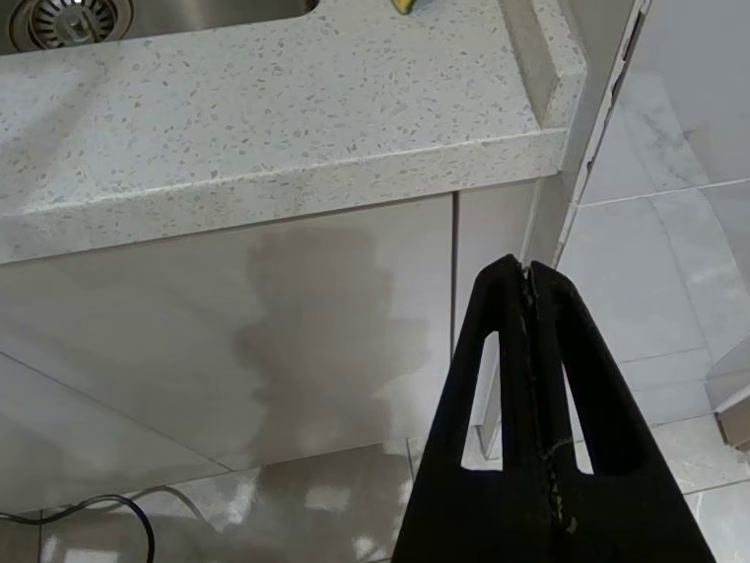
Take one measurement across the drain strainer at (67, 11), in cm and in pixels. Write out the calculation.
True size: about 11.2 cm
Edges: (12, 18), (131, 5)
Size in the image = sqrt((131 - 12)^2 + (18 - 5)^2) = 120 px
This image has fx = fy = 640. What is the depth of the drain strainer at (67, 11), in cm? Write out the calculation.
Distance from the camera = focal length * true size / size in the image = 640 * 11.2 / 120 = 59.7 cm
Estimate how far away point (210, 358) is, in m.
0.588
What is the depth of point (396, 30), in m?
0.352
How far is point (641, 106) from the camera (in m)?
0.310
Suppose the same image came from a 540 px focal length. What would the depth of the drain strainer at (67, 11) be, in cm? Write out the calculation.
Distance from the camera = focal length * true size / size in the image = 540 * 11.2 / 120 = 50.4 cm
